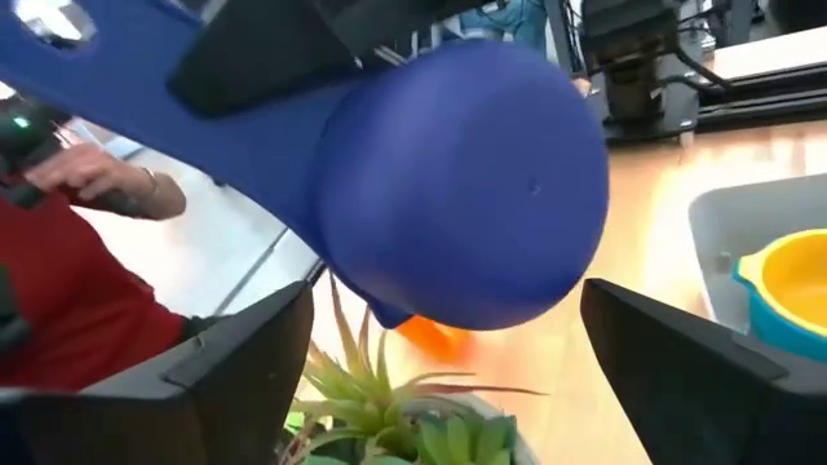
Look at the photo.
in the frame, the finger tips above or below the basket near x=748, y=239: below
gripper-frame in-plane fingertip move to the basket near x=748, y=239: 22.7 cm right, 5.1 cm down
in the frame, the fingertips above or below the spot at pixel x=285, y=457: above
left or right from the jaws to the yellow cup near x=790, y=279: right
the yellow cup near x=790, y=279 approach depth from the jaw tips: 14.1 cm
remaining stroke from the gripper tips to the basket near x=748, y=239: 17.6 cm
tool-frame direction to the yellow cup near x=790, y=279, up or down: down
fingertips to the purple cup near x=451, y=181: 3.7 cm
